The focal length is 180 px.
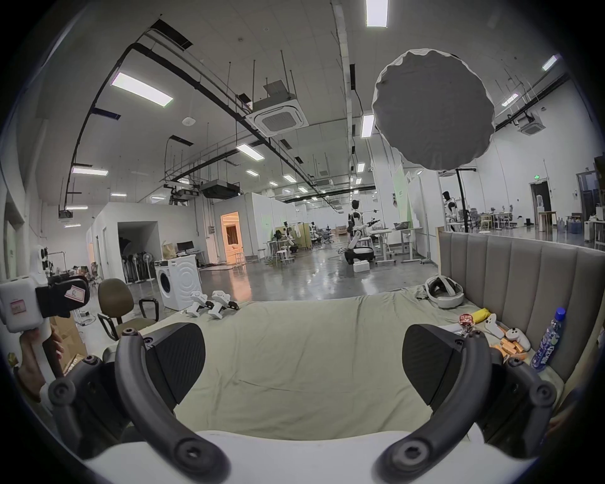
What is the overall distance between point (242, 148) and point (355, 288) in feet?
14.347

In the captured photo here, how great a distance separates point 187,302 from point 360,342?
283.4cm

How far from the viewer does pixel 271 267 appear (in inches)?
224.87

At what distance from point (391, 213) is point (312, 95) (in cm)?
470.4

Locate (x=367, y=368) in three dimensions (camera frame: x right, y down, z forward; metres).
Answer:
(0.218, 0.423, 0.482)

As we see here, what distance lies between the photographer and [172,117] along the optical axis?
3.747 metres

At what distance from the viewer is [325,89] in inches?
163.34

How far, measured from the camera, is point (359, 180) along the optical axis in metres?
7.149

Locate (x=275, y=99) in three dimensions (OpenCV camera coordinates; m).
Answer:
(-0.499, -2.670, 2.640)

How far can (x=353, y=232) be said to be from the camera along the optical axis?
450.2 cm

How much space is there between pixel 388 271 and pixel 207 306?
3092 millimetres

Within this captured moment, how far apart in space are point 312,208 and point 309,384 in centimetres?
750.6

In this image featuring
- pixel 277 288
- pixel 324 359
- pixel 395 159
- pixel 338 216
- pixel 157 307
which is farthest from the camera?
pixel 338 216

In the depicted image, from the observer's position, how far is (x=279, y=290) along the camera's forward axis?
325.9 cm

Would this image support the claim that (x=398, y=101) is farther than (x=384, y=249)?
No

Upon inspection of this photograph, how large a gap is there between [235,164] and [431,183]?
25.236 feet

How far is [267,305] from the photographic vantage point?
1.209 meters

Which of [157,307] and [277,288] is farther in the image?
[277,288]

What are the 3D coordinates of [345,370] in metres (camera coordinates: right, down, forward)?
(0.145, 0.432, 0.494)

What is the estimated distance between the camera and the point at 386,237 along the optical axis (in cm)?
435.3

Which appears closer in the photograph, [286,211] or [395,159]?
[395,159]

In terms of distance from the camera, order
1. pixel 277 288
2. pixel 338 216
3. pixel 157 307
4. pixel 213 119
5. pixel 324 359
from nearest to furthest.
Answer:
pixel 324 359 < pixel 157 307 < pixel 277 288 < pixel 213 119 < pixel 338 216

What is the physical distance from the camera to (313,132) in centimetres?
657.5
